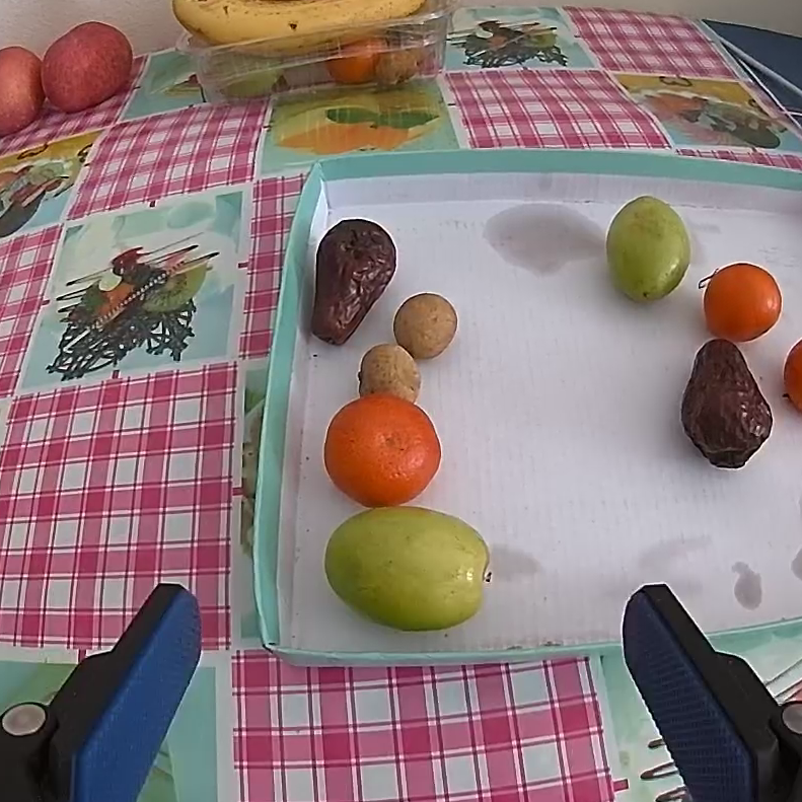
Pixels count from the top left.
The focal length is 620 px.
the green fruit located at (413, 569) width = 0.050 metres
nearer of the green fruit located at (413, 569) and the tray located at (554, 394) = the green fruit
